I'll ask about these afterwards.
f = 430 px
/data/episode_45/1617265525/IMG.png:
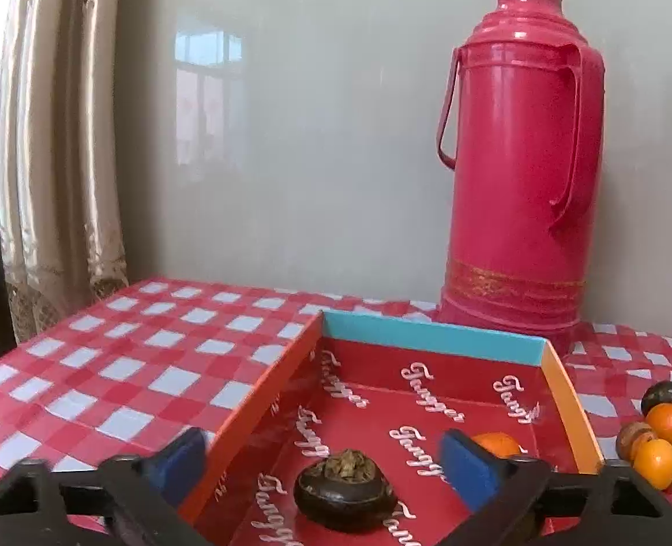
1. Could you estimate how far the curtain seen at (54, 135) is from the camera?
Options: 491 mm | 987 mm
491 mm
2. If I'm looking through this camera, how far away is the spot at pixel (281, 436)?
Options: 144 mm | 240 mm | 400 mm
240 mm
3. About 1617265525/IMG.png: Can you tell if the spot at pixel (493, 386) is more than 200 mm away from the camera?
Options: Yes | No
Yes
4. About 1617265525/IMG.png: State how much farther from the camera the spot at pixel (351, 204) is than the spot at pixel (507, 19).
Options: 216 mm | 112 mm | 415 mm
216 mm
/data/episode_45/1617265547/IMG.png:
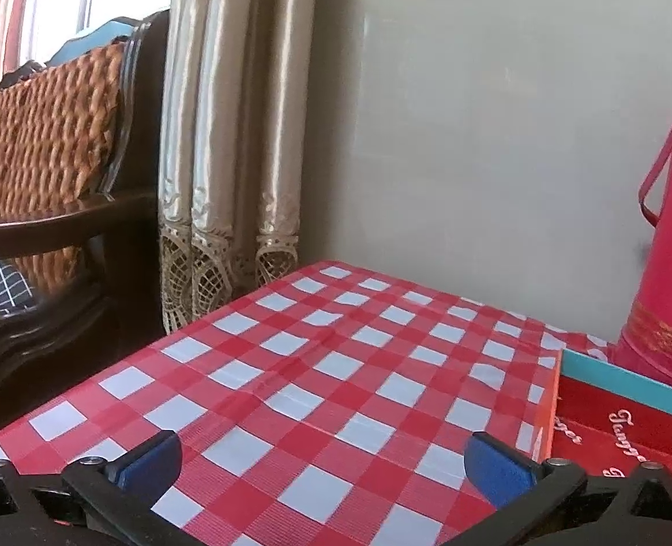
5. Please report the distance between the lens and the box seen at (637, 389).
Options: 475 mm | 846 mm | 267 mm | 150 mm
267 mm
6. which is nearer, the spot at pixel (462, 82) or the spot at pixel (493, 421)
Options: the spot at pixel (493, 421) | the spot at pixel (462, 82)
the spot at pixel (493, 421)
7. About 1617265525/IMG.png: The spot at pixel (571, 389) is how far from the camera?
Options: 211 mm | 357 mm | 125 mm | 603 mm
211 mm
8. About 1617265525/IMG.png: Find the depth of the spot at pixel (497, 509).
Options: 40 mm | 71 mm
71 mm
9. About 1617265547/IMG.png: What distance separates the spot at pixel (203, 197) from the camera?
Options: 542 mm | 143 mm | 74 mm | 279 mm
542 mm
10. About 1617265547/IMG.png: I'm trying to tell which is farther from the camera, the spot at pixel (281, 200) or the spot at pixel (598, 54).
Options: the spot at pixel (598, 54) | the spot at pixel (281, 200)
the spot at pixel (281, 200)
